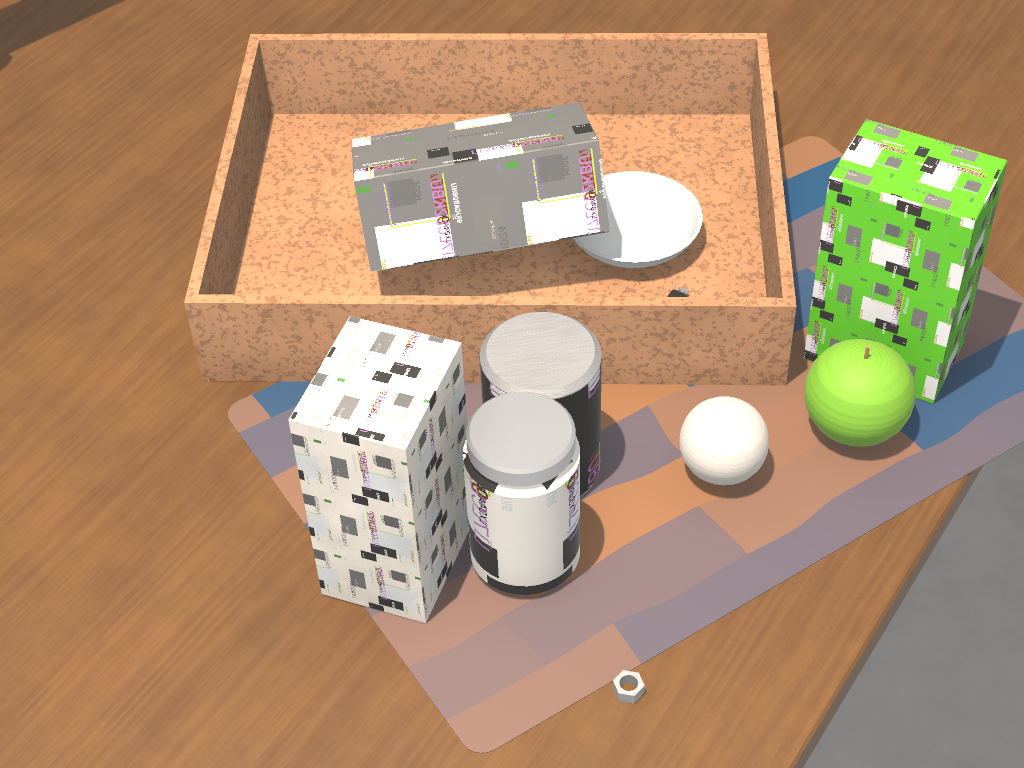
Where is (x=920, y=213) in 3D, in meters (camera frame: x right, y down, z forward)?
(0.248, -0.104, 1.020)

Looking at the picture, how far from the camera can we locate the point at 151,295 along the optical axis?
47.97 inches

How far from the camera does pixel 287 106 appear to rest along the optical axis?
4.421ft

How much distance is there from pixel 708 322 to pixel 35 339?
1.564ft

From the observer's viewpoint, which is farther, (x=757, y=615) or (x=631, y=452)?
(x=631, y=452)

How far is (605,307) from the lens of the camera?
1.09 m

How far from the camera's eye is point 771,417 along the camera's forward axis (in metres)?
1.12

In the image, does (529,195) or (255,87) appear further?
(255,87)

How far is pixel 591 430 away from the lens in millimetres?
1037

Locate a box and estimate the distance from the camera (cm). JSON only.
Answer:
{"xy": [903, 248], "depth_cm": 104.5}

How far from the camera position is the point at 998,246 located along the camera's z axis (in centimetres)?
122.7

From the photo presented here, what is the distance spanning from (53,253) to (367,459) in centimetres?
45.1

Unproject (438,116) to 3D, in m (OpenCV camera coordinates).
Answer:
(-0.059, -0.215, 1.345)

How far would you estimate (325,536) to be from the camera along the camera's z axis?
3.225ft

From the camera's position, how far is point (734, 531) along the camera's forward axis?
3.461ft

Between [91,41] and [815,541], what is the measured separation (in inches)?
30.66

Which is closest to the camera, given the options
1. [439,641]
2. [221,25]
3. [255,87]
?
[439,641]

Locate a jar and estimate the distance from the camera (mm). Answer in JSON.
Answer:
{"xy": [522, 492], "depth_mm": 951}

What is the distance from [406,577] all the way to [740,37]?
539 millimetres
